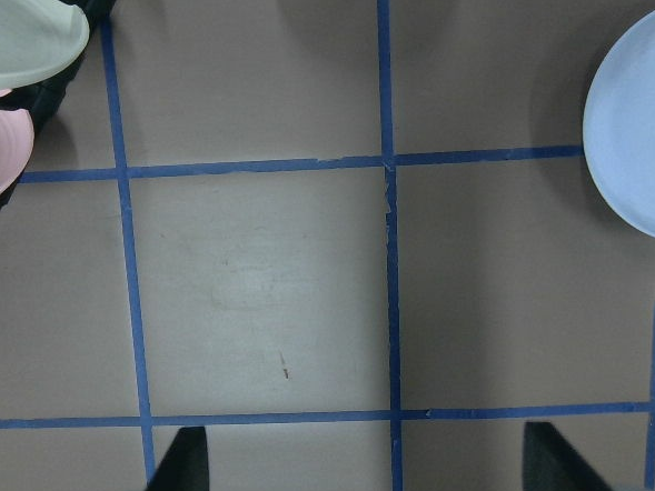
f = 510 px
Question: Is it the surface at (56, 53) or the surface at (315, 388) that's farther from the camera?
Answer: The surface at (315, 388) is the more distant one.

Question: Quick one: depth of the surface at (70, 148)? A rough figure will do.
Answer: Somewhere near 46 cm.

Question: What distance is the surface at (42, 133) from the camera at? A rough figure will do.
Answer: It's roughly 46 cm from the lens.

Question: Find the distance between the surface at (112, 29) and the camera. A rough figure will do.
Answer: It's about 45 cm away.

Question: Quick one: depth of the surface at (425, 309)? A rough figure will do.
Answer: Somewhere near 48 cm.

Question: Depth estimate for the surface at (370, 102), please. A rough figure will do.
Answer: The camera is 45 cm from the surface at (370, 102).

